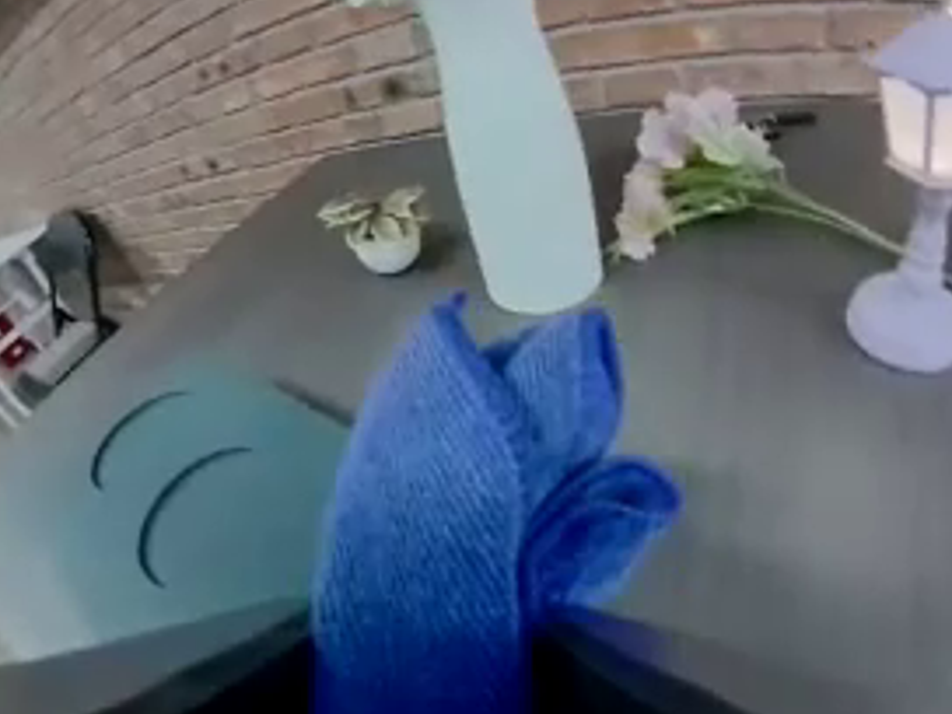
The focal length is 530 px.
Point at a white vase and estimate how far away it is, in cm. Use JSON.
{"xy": [505, 166], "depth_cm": 33.0}
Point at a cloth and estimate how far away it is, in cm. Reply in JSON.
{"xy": [446, 600], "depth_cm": 8.3}
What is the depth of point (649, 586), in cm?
21.4
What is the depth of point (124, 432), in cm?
31.2
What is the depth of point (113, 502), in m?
0.262
